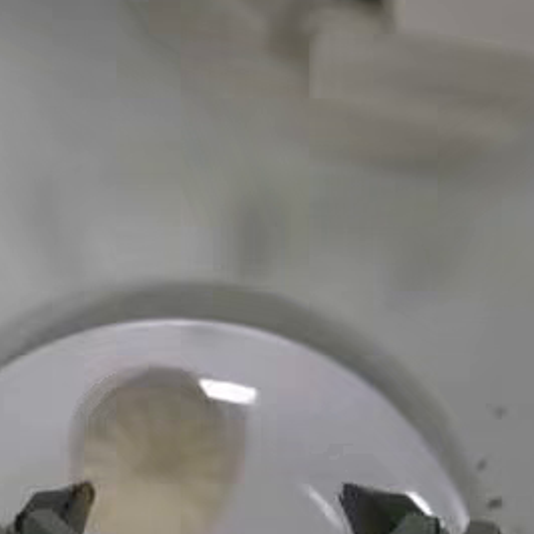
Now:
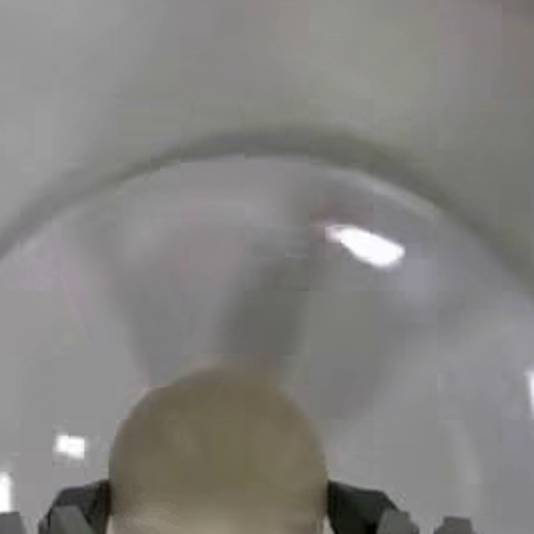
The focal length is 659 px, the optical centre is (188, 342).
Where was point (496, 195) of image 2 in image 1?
[358, 322]
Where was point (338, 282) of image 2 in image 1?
[231, 416]
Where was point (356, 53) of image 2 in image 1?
[221, 215]
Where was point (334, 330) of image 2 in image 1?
[234, 459]
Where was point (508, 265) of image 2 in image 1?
[378, 381]
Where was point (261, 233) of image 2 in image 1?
[158, 382]
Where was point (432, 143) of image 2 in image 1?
[297, 284]
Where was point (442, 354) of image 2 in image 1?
[332, 468]
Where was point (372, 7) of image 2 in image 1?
[230, 176]
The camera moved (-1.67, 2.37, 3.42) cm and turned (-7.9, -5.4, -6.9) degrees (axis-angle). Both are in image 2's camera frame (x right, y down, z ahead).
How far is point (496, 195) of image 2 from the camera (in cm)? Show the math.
Match in image 1: (358, 322)
Lens distortion: small
Without the rotation = (358, 322) rotated by (7.9, 5.4, 6.9) degrees = (435, 254)
Parallax in x = 435 − 496 = -61 px
Pixels from centre = 435 − 188 = 247 px
Depth = (focal length × move right − pixels from centre × move ahead) / parallax = (659 × (-1.67) − 247 × 3.42) / (-61) = (-1100.53 − 844.74) / (-61) = -1945.27 / (-61) = 31.9 cm
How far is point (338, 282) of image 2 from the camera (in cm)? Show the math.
Match in image 1: (231, 416)
Lens distortion: small
Without the rotation = (231, 416) rotated by (7.9, 5.4, 6.9) degrees = (290, 334)
Parallax in y = 334 − 282 = 52 px
Pixels from centre = 334 − 342 = -8 px
Depth = (focal length × move down − pixels from centre × move ahead) / parallax = (659 × 2.37 − (-8) × 3.42) / 52 = (1561.83 − (-27.36)) / 52 = 1589.19 / 52 = 30.6 cm
